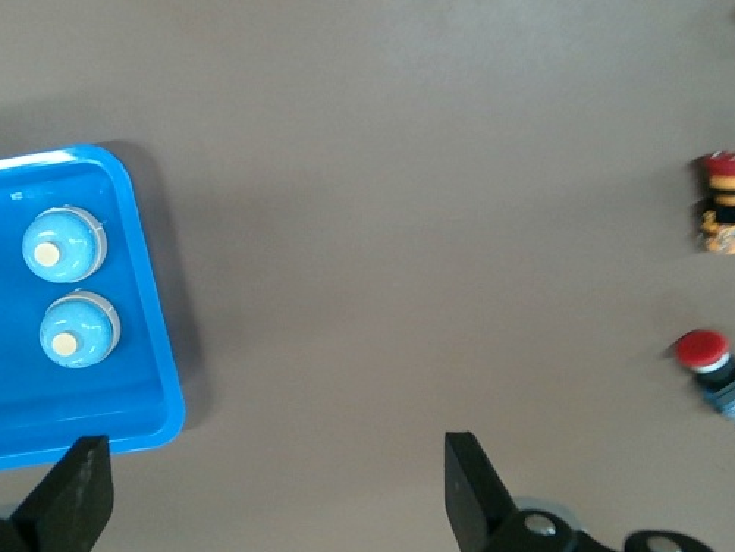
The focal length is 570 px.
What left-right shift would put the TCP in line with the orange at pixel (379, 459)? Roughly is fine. I can't see the orange here.
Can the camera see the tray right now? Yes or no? yes
